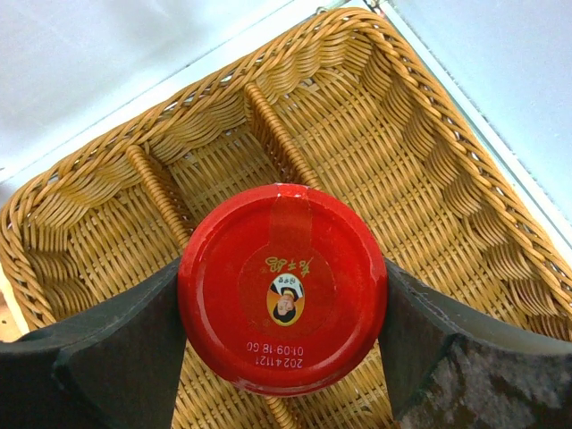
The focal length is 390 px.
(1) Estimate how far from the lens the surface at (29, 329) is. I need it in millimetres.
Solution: 229 mm.
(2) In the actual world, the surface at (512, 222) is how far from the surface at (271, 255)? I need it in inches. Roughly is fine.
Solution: 7 in.
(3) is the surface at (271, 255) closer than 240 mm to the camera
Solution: Yes.
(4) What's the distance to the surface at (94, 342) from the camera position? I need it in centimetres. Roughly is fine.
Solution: 7 cm.
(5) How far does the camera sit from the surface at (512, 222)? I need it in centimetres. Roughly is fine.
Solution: 24 cm.
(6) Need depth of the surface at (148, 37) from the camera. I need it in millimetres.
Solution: 289 mm.
